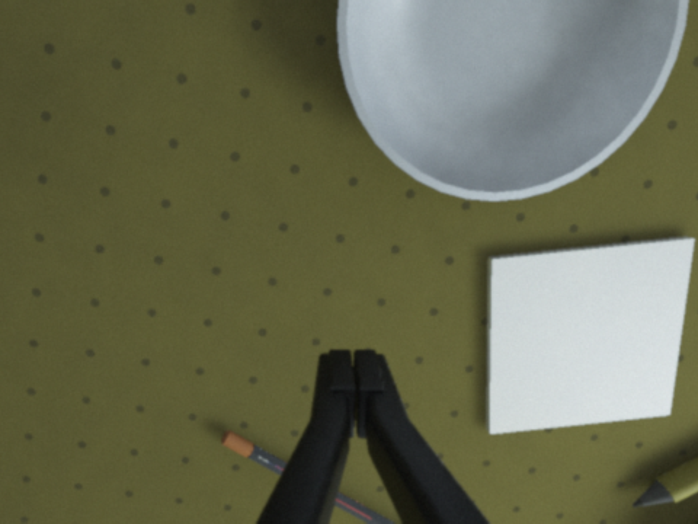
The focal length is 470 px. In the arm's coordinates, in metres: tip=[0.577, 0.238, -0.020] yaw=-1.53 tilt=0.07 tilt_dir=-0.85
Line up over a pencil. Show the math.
Pencil: at (277, 467)
Where the gripper would land: (333, 291)
Offset right in the picture ≈ -0.026 m
Offset up in the picture ≈ -0.086 m
Picture right, in the arm's axes = (cos(yaw), sin(yaw)) = (cos(-1.53), sin(-1.53)) = (0.041, -0.999)
Picture up, in the arm's axes = (-sin(yaw), cos(yaw)) = (0.999, 0.041)
Move = offset right × picture right + offset up × picture up = -0.026 × (0.041, -0.999) + (-0.086) × (0.999, 0.041) = (-0.087, 0.022) m
Target = tip + move = (0.577, 0.238) + (-0.087, 0.022) = (0.490, 0.260) m
Distance to move = √((-0.087)² + 0.022²) = 0.090 m
Lined up to begin with (within 0.02 m)? 0.090 ≥ 0.02, so no
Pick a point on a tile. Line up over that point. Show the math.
Tile: at (585, 334)
Where the gripper would land: (333, 291)
Offset right in the picture ≈ 0.113 m
Offset up in the picture ≈ -0.021 m
Picture right, in the arm's axes = (cos(yaw), sin(yaw)) = (cos(-1.53), sin(-1.53)) = (0.041, -0.999)
Picture up, in the arm's axes = (-sin(yaw), cos(yaw)) = (0.999, 0.041)
Move = offset right × picture right + offset up × picture up = 0.113 × (0.041, -0.999) + (-0.021) × (0.999, 0.041) = (-0.016, -0.114) m
Target = tip + move = (0.577, 0.238) + (-0.016, -0.114) = (0.561, 0.124) m
Distance to move = √((-0.016)² + (-0.114)²) = 0.115 m
Lined up to begin with (within 0.02 m)? 0.115 ≥ 0.02, so no
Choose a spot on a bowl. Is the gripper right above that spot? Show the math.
Bowl: at (505, 85)
Where the gripper would land: (333, 291)
Offset right in the picture ≈ 0.064 m
Offset up in the picture ≈ 0.083 m
Picture right, in the arm's axes = (cos(yaw), sin(yaw)) = (cos(-1.53), sin(-1.53)) = (0.041, -0.999)
Picture up, in the arm's axes = (-sin(yaw), cos(yaw)) = (0.999, 0.041)
Move = offset right × picture right + offset up × picture up = 0.064 × (0.041, -0.999) + 0.083 × (0.999, 0.041) = (0.086, -0.061) m
Target = tip + move = (0.577, 0.238) + (0.086, -0.061) = (0.663, 0.177) m
Distance to move = √(0.086² + (-0.061)²) = 0.105 m
Lined up (within 0.02 m)? 0.105 ≥ 0.02, so no
